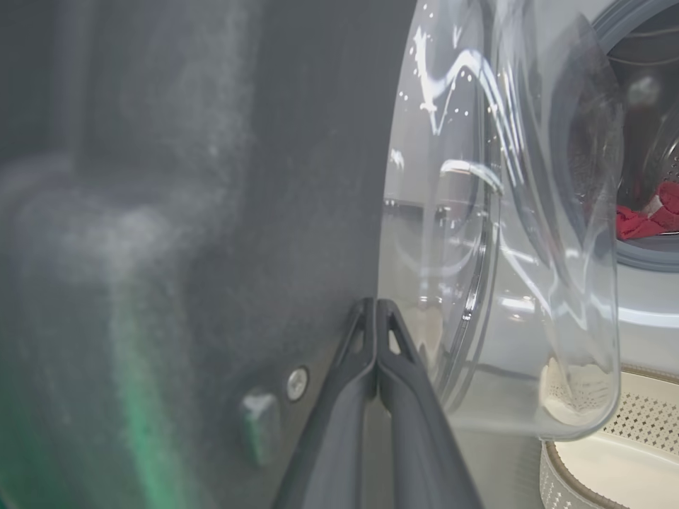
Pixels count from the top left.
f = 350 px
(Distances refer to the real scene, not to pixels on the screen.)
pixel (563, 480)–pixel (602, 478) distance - 201 millimetres.
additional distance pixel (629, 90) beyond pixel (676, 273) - 163 millimetres.
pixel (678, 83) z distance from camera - 500 millimetres.
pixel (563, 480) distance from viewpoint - 333 millimetres.
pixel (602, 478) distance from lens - 444 millimetres.
